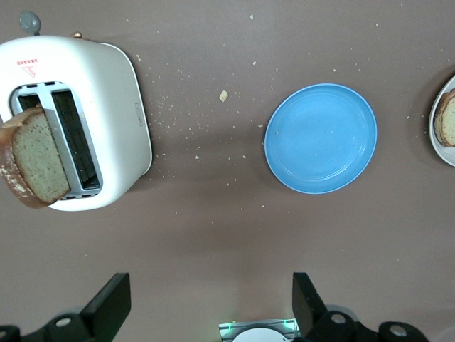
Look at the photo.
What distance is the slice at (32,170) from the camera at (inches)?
I'd estimate 11.9 in.

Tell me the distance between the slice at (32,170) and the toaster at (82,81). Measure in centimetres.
Close to 11.6 cm.

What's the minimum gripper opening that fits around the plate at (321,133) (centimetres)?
Probably around 19.6 cm.

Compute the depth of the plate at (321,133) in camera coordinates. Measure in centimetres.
The depth is 49.8 cm.

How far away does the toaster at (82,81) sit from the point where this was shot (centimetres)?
The toaster at (82,81) sits about 32.3 cm away.

